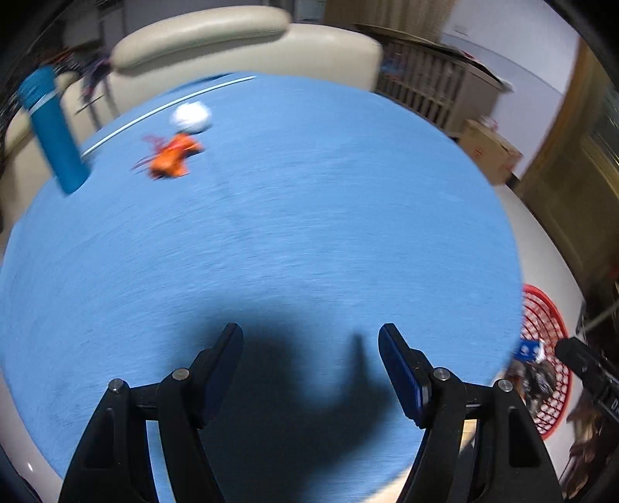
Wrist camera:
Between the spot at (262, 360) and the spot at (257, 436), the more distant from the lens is the spot at (262, 360).
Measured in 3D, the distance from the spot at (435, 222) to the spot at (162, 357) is 26.8cm.
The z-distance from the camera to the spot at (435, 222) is 21.8cm.
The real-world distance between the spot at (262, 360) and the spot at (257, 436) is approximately 4.9cm.
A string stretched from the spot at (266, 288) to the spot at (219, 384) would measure 9.2cm.
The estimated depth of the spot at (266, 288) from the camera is 16.5cm.
